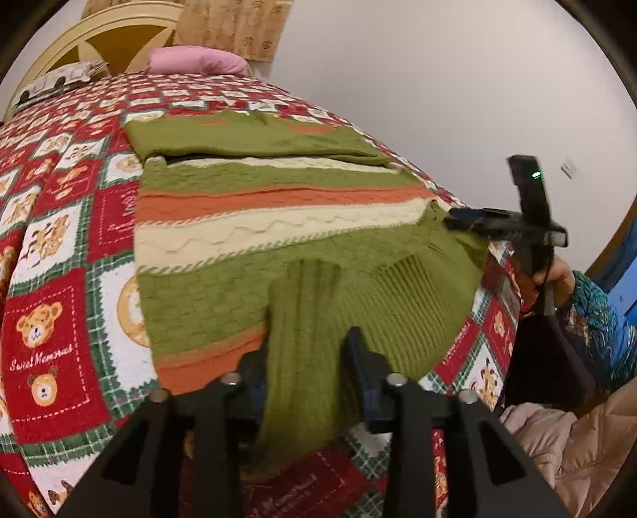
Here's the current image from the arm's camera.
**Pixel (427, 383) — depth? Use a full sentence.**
The depth of pixel (427, 383) is 14.9 centimeters.

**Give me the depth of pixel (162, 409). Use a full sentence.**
The estimated depth of pixel (162, 409) from the camera is 5.6 centimeters.

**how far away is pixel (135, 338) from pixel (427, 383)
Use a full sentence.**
Between pixel (427, 383) and pixel (135, 338), the distance is 19.0 centimeters.

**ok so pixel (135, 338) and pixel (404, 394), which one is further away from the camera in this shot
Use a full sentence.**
Given pixel (135, 338) and pixel (404, 394), the farther one from the lens is pixel (135, 338).

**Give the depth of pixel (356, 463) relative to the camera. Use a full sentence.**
The range from the camera to pixel (356, 463) is 9.9 centimeters.

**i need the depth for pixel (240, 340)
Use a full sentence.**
The picture puts pixel (240, 340) at a depth of 12.1 centimeters.

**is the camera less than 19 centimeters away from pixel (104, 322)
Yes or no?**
yes

